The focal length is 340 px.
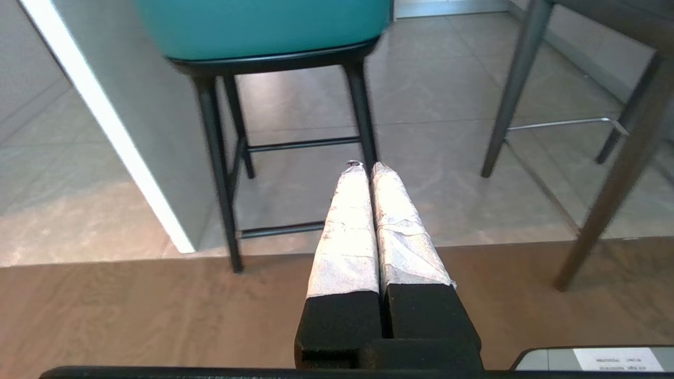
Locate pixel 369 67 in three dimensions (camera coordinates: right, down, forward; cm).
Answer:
(16.3, -65.0, 175.5)

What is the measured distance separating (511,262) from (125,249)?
1.05 m

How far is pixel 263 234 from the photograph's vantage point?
0.82m

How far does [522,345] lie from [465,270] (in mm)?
200

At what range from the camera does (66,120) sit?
5.058ft

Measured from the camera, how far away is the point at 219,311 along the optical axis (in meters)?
0.81

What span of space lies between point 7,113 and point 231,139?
1079 mm

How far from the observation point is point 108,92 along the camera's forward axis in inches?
24.57

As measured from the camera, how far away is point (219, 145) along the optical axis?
662 millimetres

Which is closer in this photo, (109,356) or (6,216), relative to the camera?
(109,356)

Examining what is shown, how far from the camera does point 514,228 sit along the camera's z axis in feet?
3.08

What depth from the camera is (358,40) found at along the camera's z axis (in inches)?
20.36

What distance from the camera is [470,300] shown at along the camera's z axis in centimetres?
80.2

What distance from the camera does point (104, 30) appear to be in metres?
0.62

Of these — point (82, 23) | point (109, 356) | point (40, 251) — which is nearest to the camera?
point (82, 23)

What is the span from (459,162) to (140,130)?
3.087 feet

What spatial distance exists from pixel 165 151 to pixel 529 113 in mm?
1302

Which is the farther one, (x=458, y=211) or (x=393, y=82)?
(x=393, y=82)

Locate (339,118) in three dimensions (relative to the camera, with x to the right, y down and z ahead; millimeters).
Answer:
(4, -309, 1405)

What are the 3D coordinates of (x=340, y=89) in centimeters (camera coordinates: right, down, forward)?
(1.0, -48.6, 159.4)

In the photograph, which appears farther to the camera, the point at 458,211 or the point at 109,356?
the point at 458,211

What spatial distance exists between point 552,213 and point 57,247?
1442 millimetres

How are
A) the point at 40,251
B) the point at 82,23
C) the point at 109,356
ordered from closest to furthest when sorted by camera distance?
the point at 82,23
the point at 109,356
the point at 40,251
